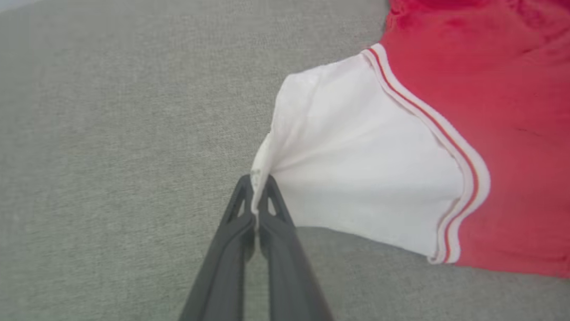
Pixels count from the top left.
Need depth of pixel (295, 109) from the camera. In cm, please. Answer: 15.2 cm.
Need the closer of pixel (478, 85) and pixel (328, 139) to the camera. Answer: Pixel (328, 139).
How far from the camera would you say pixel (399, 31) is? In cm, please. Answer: 21.8 cm.
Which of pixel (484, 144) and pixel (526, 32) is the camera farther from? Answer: Pixel (526, 32).
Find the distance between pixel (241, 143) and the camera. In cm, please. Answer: 17.5 cm.
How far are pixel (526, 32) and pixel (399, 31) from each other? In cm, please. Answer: 11.2 cm.
